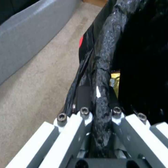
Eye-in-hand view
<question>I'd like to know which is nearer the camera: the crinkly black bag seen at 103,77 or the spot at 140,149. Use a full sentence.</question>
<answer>Of the two, the crinkly black bag seen at 103,77 and the spot at 140,149, the one nearest the camera is the spot at 140,149.</answer>
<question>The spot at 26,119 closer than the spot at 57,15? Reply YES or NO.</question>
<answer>YES</answer>
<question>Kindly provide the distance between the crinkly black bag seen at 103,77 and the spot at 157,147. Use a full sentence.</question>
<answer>Going straight from the crinkly black bag seen at 103,77 to the spot at 157,147 covers 5.5 cm.</answer>
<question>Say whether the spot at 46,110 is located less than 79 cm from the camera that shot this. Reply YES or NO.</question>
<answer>YES</answer>
